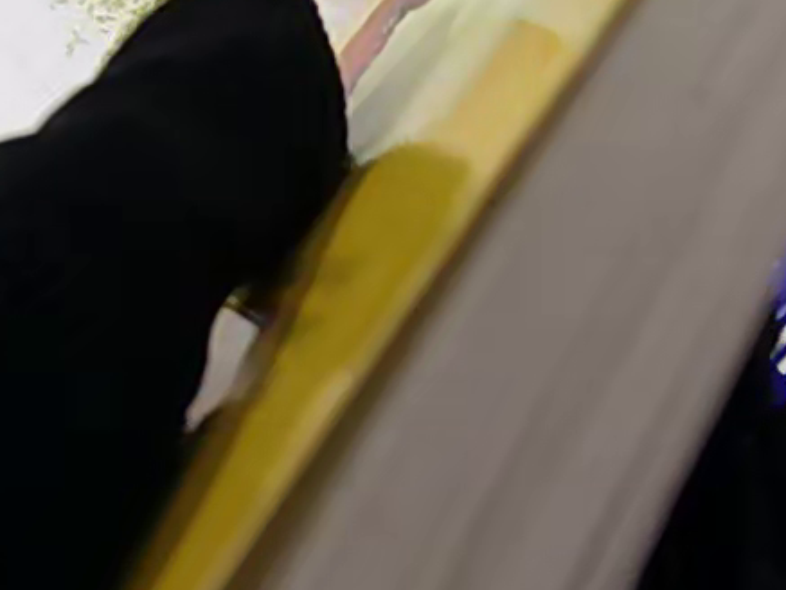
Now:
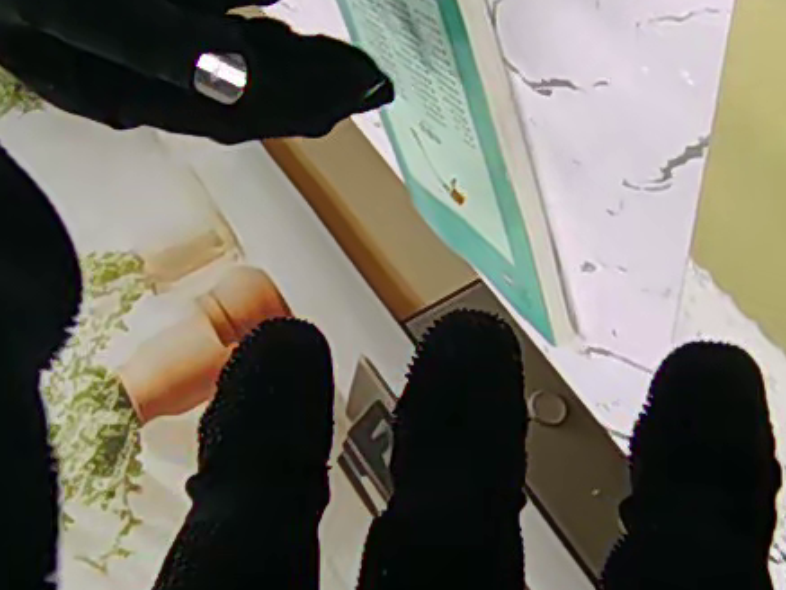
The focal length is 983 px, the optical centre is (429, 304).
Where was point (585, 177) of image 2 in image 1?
out of view
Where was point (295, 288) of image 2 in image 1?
out of view
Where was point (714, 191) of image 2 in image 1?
out of view
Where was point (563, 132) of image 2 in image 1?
out of view
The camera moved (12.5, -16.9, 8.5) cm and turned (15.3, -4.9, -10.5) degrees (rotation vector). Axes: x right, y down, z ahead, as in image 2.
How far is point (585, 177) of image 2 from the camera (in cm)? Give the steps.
Same point in image 1: out of view, so can't triangulate
Depth by eye ~ 32.4 cm
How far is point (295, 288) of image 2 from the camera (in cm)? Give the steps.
Same point in image 1: out of view, so can't triangulate
Depth by eye ~ 74.6 cm
